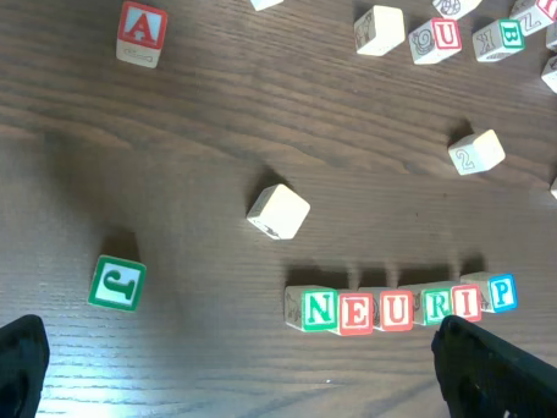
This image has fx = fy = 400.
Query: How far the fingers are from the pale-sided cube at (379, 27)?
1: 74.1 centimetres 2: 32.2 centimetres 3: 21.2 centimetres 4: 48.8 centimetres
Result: 2
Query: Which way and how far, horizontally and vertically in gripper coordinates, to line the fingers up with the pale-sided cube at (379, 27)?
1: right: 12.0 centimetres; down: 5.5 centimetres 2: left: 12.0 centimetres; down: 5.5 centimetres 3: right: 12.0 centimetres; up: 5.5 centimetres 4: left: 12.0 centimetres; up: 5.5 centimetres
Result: 3
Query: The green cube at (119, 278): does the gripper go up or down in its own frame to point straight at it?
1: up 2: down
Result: 2
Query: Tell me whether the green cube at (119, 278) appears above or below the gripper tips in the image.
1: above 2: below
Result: 1
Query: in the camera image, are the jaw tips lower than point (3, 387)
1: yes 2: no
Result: 2
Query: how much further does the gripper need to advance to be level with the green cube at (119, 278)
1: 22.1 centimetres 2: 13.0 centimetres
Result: 2
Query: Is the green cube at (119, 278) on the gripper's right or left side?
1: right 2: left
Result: 2
